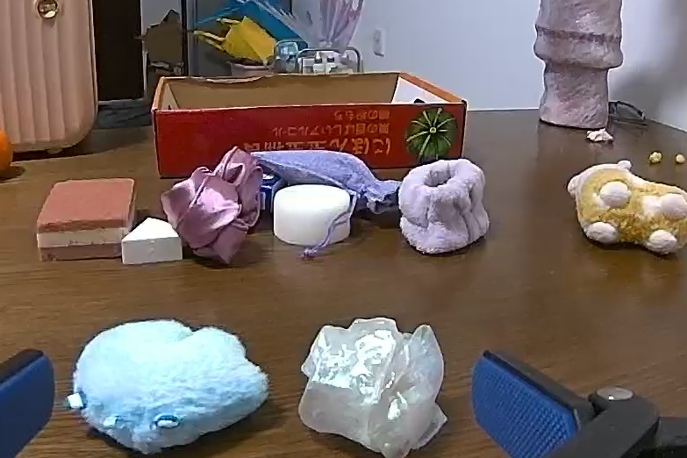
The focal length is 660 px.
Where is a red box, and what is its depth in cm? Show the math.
Location: (309, 123)
Endpoints: (153, 127), (466, 120)
Apparent size = sqrt((466 - 153)**2 + (127 - 120)**2) = 313 px
True size ~ 32.8 cm
Depth = focal length * true size / apparent size = 660 * 32.8 / 313 = 69.2 cm
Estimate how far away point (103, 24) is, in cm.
484.4
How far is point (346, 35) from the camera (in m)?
2.567
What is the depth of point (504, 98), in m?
1.482
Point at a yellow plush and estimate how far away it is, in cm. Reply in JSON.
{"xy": [633, 211], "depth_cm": 45.7}
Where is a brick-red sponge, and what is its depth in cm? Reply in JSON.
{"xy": [85, 219], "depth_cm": 46.9}
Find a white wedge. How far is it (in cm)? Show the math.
Location: (153, 241)
Endpoints: (121, 243), (179, 238)
Apparent size = sqrt((179 - 121)**2 + (243 - 238)**2) = 58 px
True size ~ 4.2 cm
Depth = focal length * true size / apparent size = 660 * 4.2 / 58 = 47.8 cm
